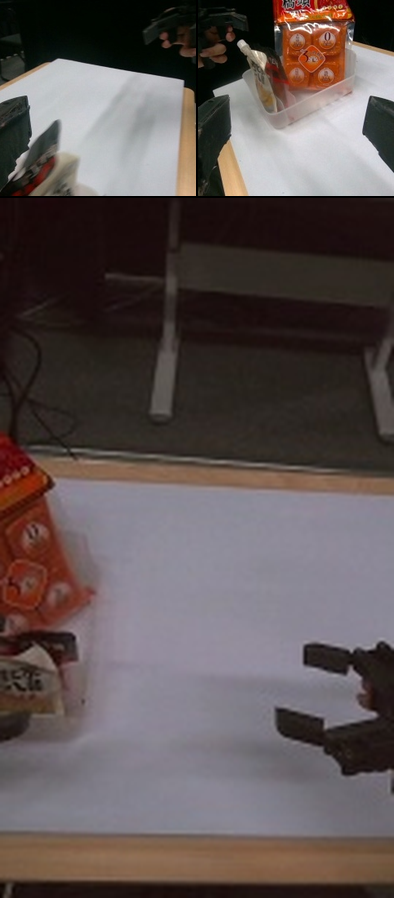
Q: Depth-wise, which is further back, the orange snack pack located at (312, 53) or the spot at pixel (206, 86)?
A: The spot at pixel (206, 86)
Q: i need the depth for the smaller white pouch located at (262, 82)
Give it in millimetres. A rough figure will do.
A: 341mm
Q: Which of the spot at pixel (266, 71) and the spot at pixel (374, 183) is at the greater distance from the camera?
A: The spot at pixel (266, 71)
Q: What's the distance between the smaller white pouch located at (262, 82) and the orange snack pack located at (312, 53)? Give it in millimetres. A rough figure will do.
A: 145mm
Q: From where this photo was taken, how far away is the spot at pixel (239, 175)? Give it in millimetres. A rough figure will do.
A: 299mm
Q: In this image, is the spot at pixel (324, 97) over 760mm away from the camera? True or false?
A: False
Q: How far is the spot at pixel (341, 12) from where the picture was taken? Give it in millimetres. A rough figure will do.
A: 399mm
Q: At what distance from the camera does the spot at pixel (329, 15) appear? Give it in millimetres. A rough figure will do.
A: 402mm
